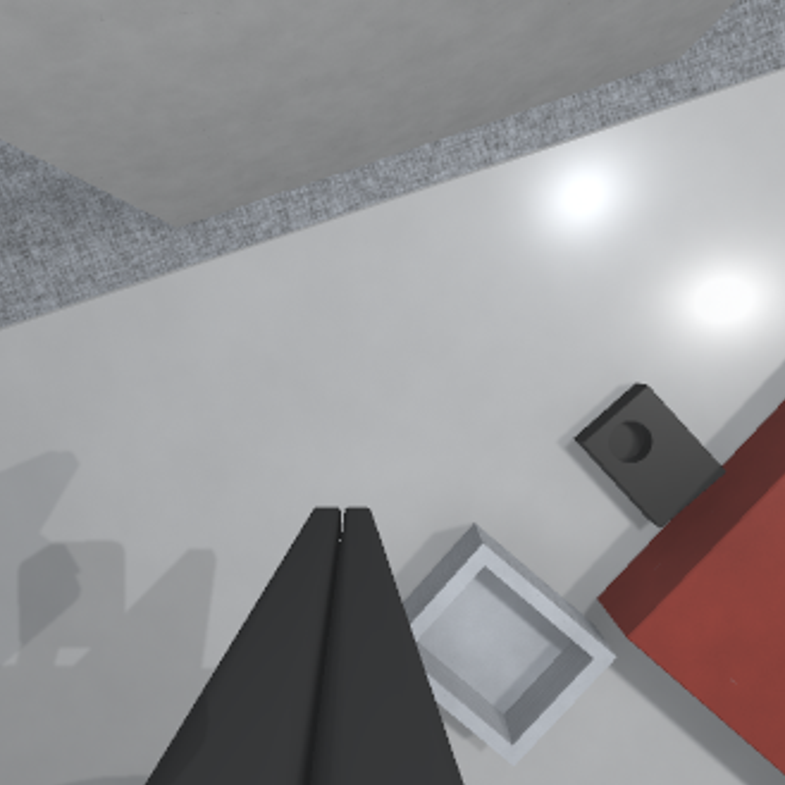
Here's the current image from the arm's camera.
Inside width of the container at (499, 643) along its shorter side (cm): 6.3
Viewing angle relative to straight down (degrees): 6
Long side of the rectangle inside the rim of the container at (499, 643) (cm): 7.4
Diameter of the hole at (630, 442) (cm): 2.3
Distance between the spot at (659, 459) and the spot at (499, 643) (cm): 13.4
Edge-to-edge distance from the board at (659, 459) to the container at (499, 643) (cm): 6.5
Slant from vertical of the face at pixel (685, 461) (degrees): 90
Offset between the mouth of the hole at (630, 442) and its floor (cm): 0.9
